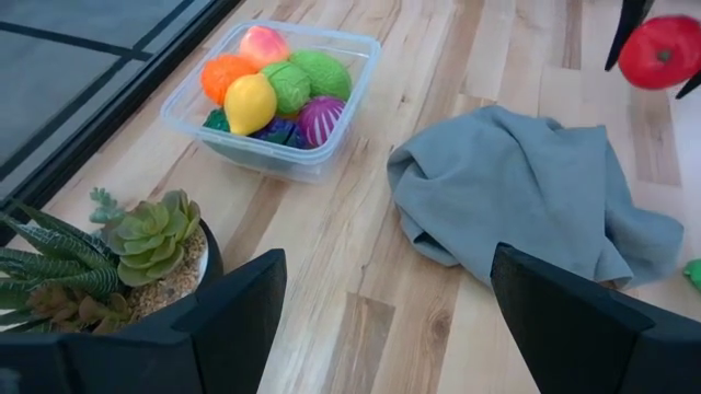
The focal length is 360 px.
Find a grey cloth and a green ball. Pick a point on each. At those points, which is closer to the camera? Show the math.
Grey cloth: at (505, 178), depth ≈ 29.0 cm
Green ball: at (332, 82), depth ≈ 36.2 cm
Compare the depths: 29.0 < 36.2
Answer: grey cloth
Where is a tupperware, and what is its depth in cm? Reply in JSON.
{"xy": [298, 164], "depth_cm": 30.8}
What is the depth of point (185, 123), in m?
0.306
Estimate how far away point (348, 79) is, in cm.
37.9
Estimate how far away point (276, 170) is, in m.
0.333
